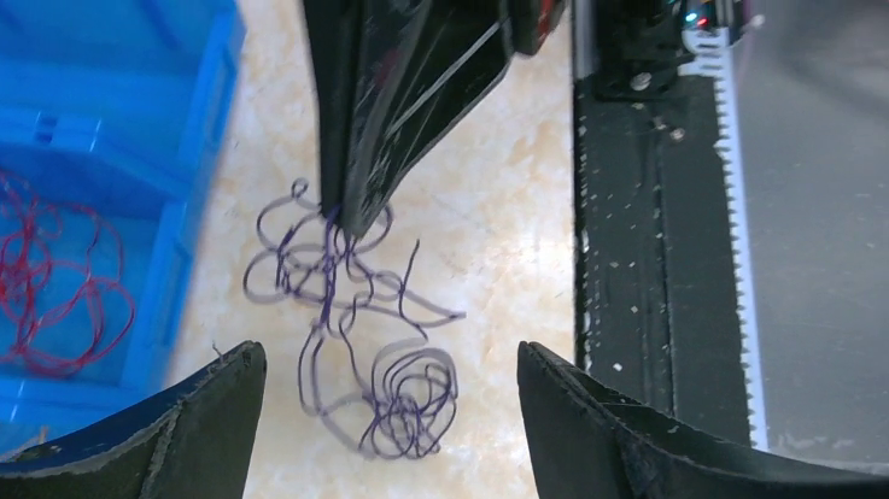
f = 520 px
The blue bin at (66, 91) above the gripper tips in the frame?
Yes
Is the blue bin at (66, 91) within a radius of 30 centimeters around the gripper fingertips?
No
